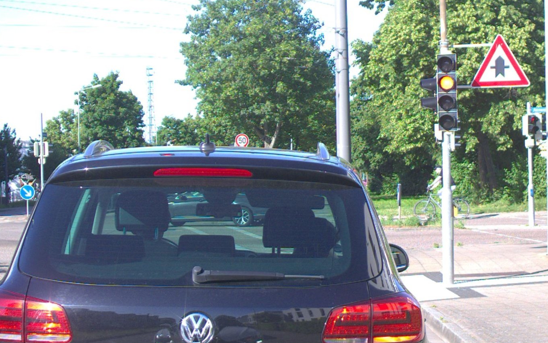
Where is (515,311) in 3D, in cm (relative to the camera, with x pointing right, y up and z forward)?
(264, -152, 1494)

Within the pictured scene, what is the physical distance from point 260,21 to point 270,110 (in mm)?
4555

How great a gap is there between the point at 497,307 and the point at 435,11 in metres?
36.7

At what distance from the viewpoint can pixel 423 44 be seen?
48821 mm

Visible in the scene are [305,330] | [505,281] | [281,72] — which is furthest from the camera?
[281,72]

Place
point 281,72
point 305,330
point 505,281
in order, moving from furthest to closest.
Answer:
point 281,72, point 505,281, point 305,330

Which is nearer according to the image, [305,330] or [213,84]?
[305,330]

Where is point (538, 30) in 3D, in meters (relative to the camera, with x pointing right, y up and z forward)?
(9.57, 5.04, 49.65)

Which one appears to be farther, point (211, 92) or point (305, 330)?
point (211, 92)

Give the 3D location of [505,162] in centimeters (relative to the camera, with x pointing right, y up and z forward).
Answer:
(877, 33, 5197)

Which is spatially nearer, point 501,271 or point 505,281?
point 505,281

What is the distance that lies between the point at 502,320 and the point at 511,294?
12.1 ft

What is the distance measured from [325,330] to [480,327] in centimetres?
915

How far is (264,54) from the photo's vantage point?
66.5 metres

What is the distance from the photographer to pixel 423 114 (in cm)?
4972

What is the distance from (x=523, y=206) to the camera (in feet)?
161

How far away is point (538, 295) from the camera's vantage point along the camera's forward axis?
57.5 ft

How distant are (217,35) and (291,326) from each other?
214 feet

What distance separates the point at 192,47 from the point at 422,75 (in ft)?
76.4

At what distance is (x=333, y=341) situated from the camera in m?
4.67

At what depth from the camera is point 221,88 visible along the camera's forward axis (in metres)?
67.3

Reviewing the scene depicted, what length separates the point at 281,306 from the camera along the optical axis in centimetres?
469

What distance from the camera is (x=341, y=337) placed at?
15.7 ft
